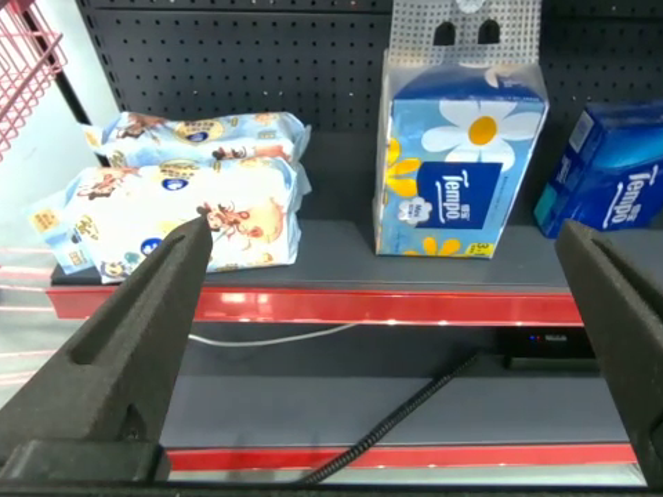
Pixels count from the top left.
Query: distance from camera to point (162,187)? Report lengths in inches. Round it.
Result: Approximately 17 in.
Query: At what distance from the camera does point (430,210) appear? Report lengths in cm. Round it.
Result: Looks like 46 cm.
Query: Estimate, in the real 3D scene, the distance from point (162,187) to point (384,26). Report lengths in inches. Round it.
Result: Approximately 13 in.
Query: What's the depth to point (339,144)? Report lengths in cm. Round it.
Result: Point (339,144) sits about 67 cm away.
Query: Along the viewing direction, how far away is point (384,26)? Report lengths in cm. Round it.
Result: 57 cm.
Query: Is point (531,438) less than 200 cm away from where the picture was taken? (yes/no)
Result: yes
